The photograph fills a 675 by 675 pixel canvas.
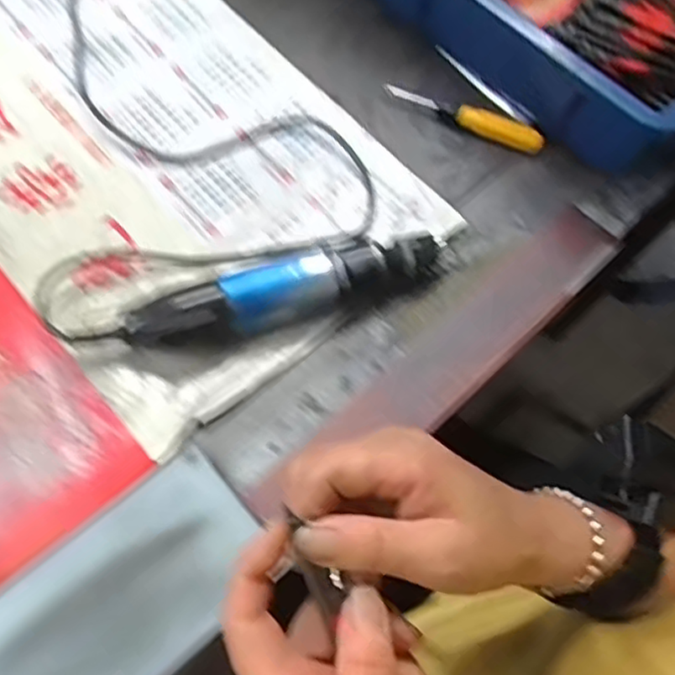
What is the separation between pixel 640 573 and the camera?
1.046 ft

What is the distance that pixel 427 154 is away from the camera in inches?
20.66

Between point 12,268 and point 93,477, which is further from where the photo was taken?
point 12,268

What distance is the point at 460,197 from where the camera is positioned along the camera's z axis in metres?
0.506

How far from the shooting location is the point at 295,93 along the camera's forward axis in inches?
21.09

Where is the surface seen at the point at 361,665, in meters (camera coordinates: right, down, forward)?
(0.009, 0.124, 0.253)

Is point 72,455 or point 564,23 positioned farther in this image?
point 564,23

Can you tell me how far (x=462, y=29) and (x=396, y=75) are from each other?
0.059 metres

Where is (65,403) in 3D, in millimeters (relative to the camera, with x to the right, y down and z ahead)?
(-173, 42, 420)

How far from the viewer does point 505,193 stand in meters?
0.514

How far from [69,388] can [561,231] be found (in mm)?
363

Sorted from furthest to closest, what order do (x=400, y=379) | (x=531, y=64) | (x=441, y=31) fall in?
(x=441, y=31) → (x=531, y=64) → (x=400, y=379)

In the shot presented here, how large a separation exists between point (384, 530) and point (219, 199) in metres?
0.308

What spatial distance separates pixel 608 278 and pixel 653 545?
0.921 metres

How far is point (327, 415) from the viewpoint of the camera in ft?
1.413

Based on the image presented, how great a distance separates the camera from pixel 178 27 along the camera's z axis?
56.3cm

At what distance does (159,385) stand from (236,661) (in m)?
0.207

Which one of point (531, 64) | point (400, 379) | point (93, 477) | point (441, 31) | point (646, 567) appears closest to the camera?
point (646, 567)

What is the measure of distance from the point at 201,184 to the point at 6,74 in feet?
0.620

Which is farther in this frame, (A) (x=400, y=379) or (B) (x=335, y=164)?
(B) (x=335, y=164)

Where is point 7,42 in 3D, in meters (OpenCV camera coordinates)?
(-0.269, -0.240, 0.541)

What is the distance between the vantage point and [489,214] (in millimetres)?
504

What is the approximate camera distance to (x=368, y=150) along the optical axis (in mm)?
512
